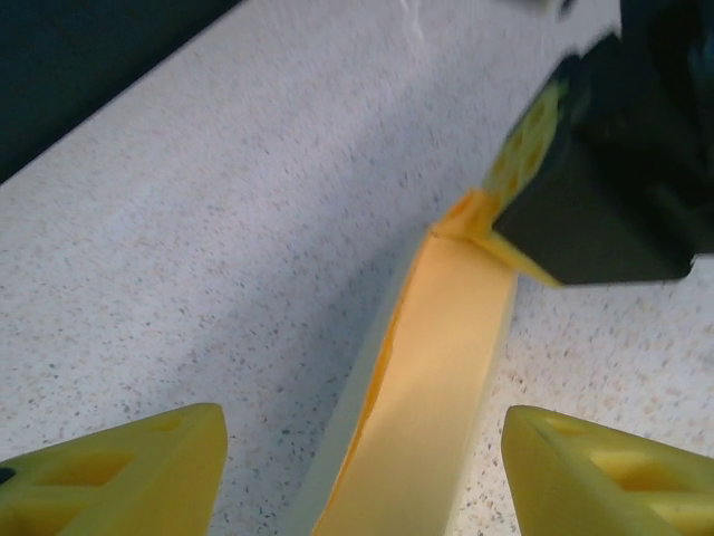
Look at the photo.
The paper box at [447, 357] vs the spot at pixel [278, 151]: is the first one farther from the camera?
No.
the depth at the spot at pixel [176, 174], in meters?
0.408
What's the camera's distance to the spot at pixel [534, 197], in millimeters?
119
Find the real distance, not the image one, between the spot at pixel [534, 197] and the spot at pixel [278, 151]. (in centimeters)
30.9
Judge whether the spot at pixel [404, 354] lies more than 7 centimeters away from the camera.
Yes.
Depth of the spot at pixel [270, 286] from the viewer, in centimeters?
31.5
